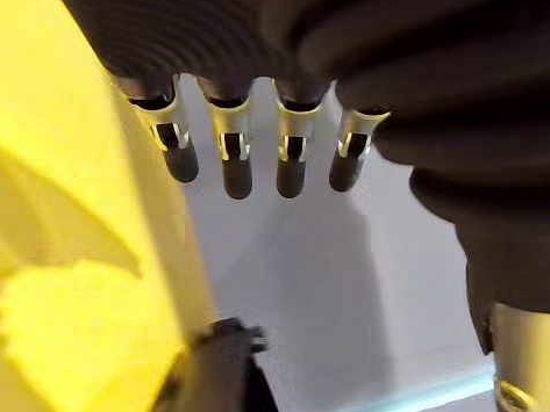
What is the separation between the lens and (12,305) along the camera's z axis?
3.90 inches

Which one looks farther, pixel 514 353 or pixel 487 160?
pixel 514 353

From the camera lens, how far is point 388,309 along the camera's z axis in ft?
2.218

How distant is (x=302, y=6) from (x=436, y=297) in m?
0.741

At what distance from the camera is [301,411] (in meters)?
0.624

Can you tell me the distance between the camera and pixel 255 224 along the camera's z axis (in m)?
0.707

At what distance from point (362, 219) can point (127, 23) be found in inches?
26.84

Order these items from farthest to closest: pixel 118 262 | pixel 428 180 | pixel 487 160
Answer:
1. pixel 118 262
2. pixel 428 180
3. pixel 487 160

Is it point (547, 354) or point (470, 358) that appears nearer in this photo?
point (547, 354)

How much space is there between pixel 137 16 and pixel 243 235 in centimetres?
64.1

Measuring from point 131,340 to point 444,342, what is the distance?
2.254 ft

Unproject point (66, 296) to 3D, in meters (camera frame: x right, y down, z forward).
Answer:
(-0.070, 0.031, 0.123)

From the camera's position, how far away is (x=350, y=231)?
27.99 inches

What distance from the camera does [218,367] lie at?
0.124m

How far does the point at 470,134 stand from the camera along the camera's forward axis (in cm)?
6.0

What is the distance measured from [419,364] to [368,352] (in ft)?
0.355

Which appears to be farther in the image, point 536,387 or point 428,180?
point 536,387

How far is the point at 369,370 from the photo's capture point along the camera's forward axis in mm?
645

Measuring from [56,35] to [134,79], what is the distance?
121mm

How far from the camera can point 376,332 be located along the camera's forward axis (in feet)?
2.175

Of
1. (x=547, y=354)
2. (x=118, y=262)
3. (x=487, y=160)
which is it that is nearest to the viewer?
(x=487, y=160)

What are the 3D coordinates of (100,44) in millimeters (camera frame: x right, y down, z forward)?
(-34, -31, 77)

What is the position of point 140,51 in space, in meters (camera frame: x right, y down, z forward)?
(-0.027, -0.030, 0.077)
